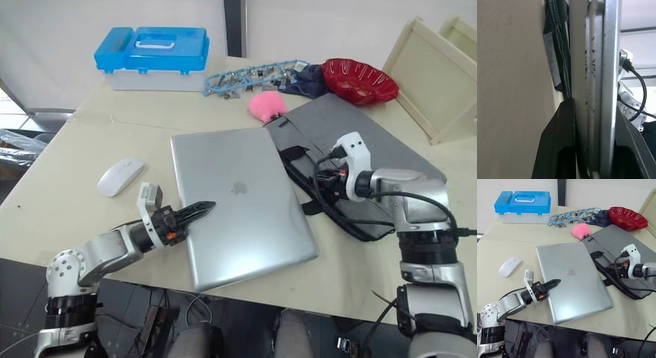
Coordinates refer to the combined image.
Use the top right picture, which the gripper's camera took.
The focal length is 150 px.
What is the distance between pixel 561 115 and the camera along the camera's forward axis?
72mm

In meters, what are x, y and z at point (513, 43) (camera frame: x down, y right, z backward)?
(-0.033, -0.038, -0.107)

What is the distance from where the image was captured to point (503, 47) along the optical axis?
0.315 ft

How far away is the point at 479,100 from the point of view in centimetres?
7.7

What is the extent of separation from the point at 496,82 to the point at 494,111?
17 mm

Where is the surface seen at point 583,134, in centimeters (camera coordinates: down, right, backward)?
(1.9, 0.7, -6.1)

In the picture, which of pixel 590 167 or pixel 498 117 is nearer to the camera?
pixel 590 167

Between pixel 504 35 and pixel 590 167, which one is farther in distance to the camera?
pixel 504 35

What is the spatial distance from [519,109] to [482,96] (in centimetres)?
3.2

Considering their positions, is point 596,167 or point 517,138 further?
point 517,138

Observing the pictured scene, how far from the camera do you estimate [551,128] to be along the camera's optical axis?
68 mm

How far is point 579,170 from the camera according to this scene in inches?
2.62

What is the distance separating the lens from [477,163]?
73 millimetres

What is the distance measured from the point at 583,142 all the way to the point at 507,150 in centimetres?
5.5

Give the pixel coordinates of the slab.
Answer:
[604,74]

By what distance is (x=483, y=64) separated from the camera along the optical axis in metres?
0.081

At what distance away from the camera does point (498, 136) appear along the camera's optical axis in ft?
0.283

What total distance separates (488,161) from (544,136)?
0.037 metres
